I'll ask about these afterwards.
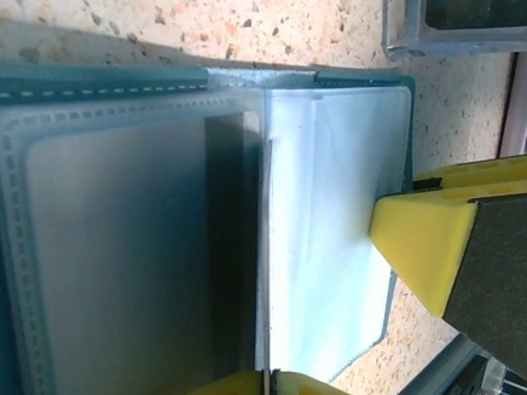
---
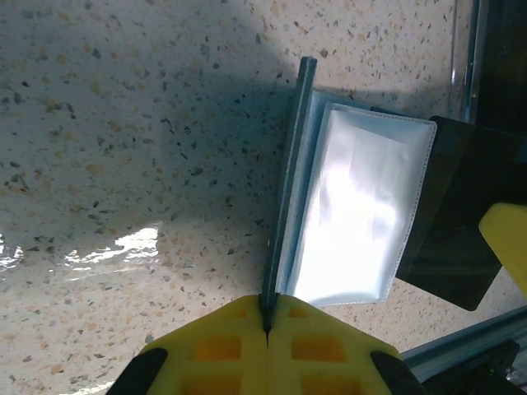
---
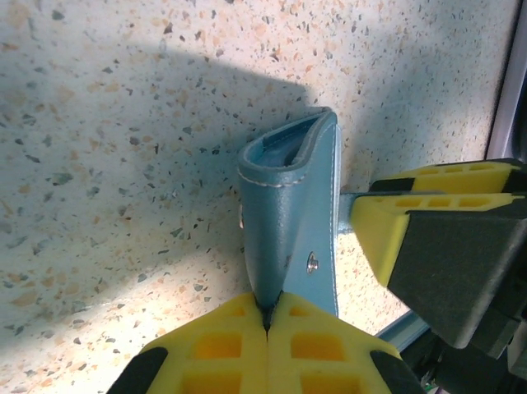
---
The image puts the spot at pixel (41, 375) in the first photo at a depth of 7.4 centimeters.
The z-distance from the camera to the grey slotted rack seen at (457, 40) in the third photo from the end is 15.2 centimeters.
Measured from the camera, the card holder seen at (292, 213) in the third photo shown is 7.7 centimeters away.
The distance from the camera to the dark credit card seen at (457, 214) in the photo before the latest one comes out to 15.1 centimeters.
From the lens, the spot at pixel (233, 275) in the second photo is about 14.3 centimeters away.
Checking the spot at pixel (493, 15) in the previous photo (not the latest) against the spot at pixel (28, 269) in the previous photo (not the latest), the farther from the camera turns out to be the spot at pixel (493, 15) in the previous photo (not the latest).
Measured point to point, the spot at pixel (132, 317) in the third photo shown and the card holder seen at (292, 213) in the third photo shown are 6.7 centimeters apart.
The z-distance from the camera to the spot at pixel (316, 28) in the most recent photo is 12.1 centimeters.
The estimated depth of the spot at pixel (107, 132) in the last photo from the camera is 8.4 centimeters.
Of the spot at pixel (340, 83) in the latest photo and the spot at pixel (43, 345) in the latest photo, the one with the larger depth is the spot at pixel (340, 83) in the latest photo.
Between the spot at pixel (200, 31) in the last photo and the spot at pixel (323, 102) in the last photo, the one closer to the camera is the spot at pixel (200, 31) in the last photo.
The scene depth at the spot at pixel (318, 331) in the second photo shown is 7.0 centimeters.
